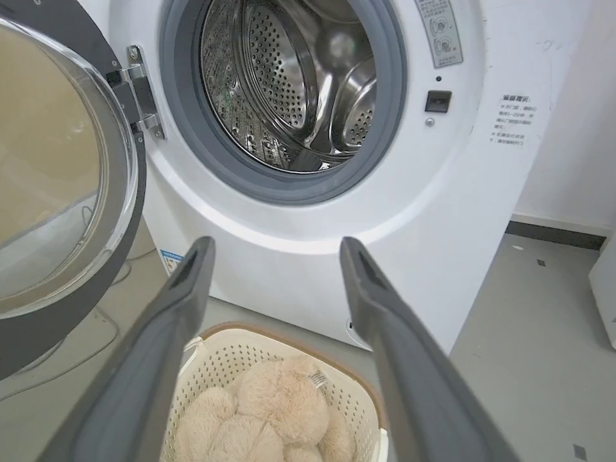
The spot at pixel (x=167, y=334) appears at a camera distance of 7 centimetres.
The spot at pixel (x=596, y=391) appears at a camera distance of 59 centimetres.
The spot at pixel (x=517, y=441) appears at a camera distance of 53 centimetres.
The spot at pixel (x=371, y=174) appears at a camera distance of 42 centimetres.
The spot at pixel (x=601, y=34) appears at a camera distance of 62 centimetres.
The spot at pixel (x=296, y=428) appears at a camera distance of 43 centimetres.
